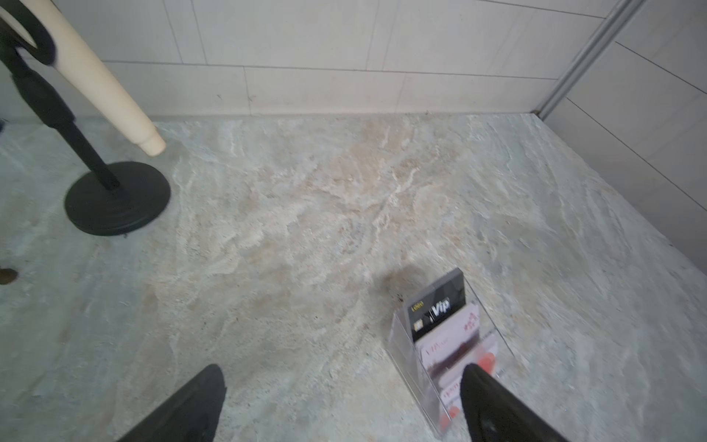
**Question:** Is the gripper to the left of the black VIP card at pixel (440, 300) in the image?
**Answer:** Yes.

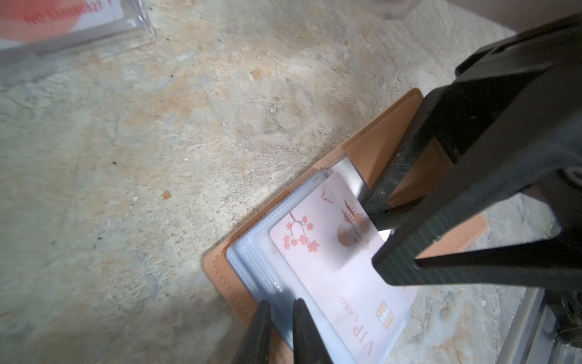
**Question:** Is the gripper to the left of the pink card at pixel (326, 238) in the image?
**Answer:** Yes.

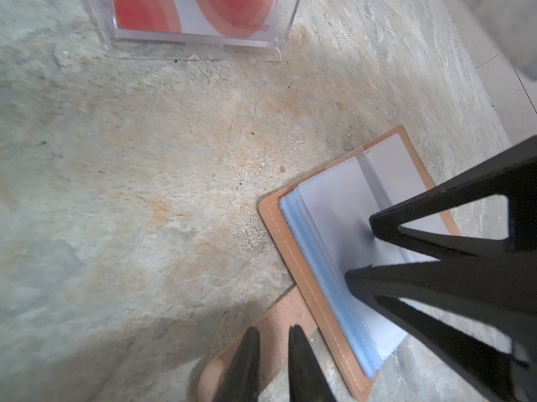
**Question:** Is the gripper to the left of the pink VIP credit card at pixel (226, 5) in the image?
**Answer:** No.

